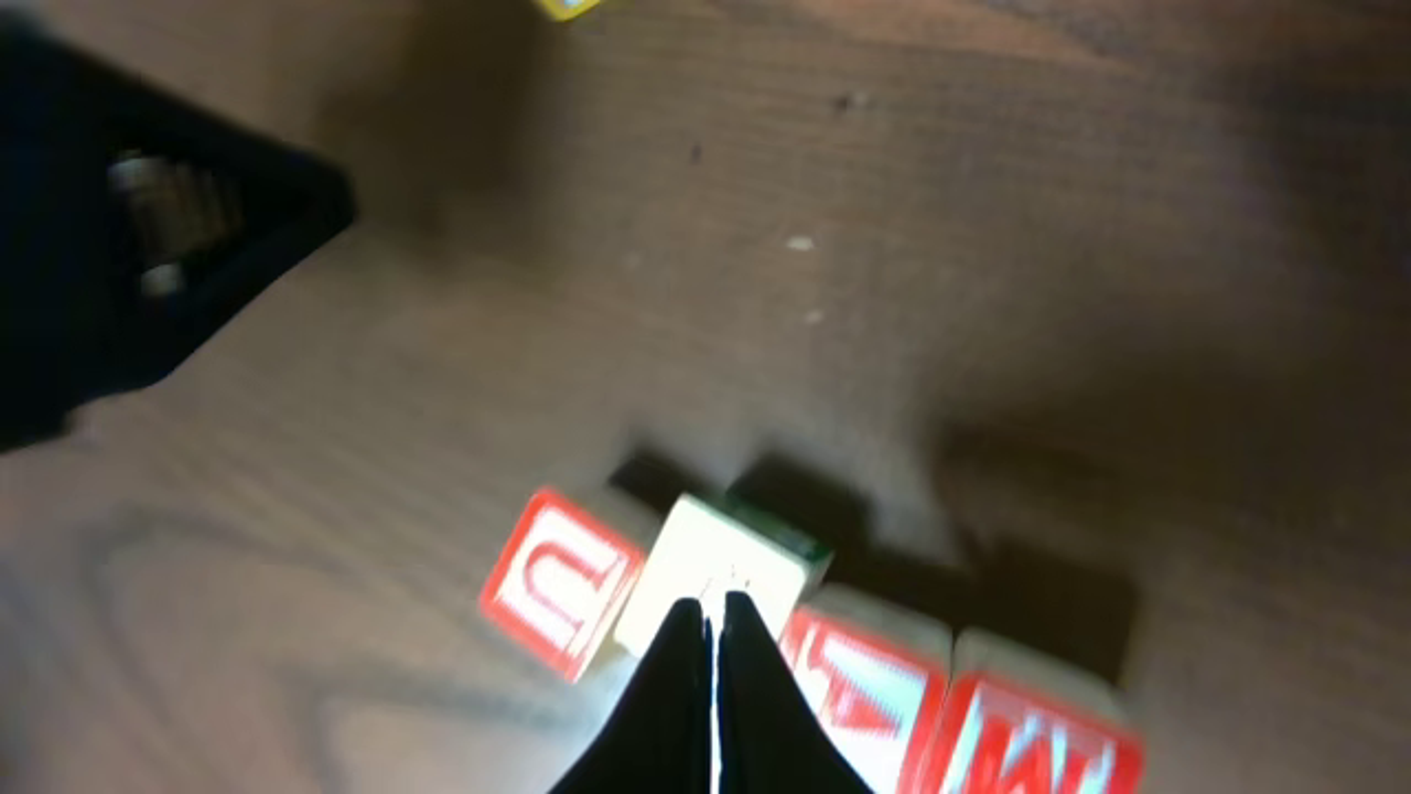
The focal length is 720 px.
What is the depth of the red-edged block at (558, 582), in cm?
16.1
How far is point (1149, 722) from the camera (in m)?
0.137
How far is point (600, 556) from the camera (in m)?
0.149
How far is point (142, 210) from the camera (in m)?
0.157
